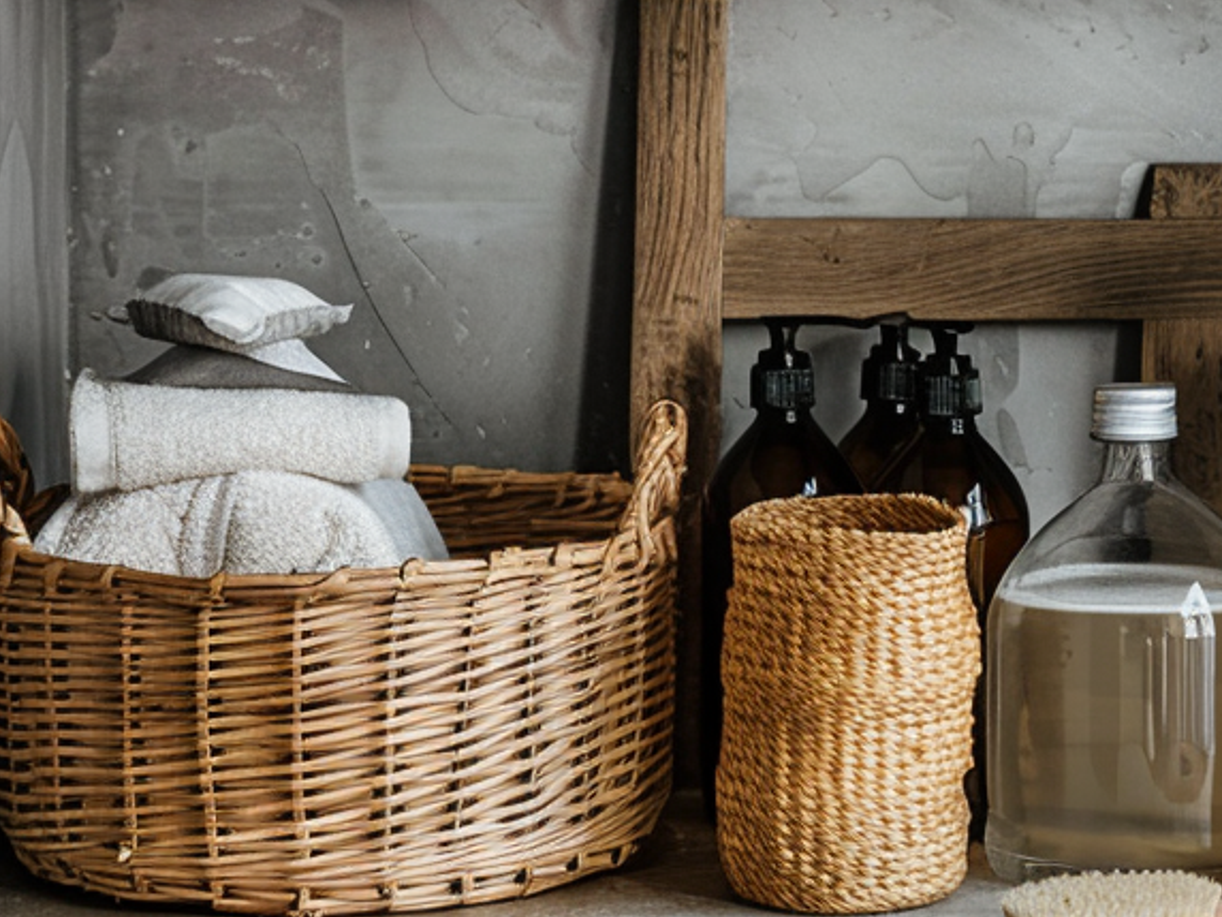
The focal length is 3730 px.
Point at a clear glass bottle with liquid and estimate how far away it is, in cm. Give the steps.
Location: (1139, 676)
Edge pixels: (1135, 387), (1144, 864)
Apparent span = √((1144 − 1135)² + (864 − 387)²) = 477 px
True span ≈ 19.0 cm
Distance from the camera = focal length × true span ÷ apparent span = 3730 × 19.0 ÷ 477 = 148.6 cm
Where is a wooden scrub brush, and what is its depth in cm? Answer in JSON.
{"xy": [1212, 915], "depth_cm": 140.6}
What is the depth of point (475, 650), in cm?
144.9
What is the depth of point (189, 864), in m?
1.441
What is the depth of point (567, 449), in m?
1.672
